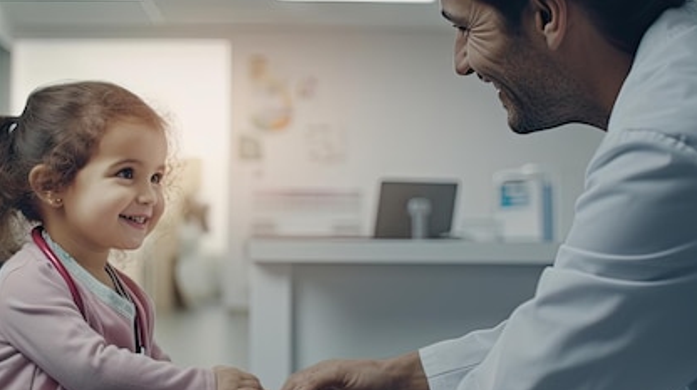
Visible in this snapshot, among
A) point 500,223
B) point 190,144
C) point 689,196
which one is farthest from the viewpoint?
point 190,144

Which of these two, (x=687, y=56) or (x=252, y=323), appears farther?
(x=252, y=323)

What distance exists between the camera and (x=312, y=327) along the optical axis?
2571mm

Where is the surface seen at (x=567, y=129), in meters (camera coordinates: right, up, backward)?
(1.66, 0.50, -7.08)

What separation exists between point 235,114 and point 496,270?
4.62 metres

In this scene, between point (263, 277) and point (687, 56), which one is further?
point (263, 277)

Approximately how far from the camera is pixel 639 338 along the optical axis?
0.74 meters

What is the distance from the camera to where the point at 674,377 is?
0.76 m

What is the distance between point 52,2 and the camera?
20.3 feet

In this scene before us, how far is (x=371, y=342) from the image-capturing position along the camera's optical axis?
2577mm

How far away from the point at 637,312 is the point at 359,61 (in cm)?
650

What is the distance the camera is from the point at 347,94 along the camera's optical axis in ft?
23.2

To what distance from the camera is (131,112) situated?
4.17 ft

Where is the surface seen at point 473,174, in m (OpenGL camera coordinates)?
(0.96, 0.15, -7.11)

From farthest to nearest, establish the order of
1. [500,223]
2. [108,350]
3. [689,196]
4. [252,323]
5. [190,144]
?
[190,144] → [500,223] → [252,323] → [108,350] → [689,196]

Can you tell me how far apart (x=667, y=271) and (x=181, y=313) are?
7975mm

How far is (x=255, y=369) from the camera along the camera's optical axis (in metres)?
2.50

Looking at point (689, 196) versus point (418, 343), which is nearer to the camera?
point (689, 196)

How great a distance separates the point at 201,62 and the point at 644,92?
735 cm

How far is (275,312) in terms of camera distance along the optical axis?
2512mm

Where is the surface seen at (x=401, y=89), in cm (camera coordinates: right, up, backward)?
(41, 82, -714)

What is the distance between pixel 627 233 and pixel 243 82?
21.1 ft

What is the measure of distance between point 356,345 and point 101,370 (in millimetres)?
1551
